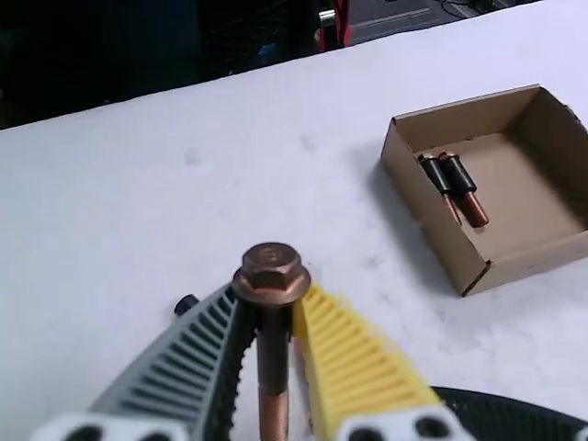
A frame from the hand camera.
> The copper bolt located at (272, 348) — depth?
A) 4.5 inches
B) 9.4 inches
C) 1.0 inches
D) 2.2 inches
A) 4.5 inches
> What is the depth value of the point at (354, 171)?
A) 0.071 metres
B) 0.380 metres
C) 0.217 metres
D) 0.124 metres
B) 0.380 metres
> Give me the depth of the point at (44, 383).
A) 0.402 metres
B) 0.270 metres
B) 0.270 metres
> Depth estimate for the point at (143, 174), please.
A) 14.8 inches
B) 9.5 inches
A) 14.8 inches
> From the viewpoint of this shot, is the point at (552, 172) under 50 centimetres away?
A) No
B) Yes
B) Yes
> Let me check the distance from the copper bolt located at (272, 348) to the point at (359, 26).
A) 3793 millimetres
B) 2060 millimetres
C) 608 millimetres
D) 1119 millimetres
B) 2060 millimetres
